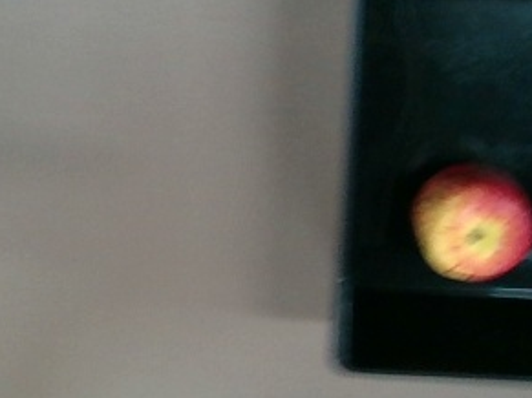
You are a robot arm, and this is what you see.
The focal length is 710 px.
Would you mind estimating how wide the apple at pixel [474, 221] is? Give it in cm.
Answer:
My estimate is 7.3 centimeters.
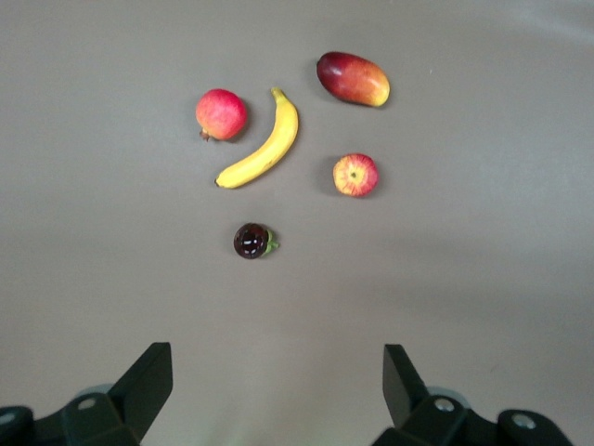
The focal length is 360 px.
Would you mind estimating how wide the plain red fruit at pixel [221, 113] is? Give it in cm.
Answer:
My estimate is 7.9 centimeters.
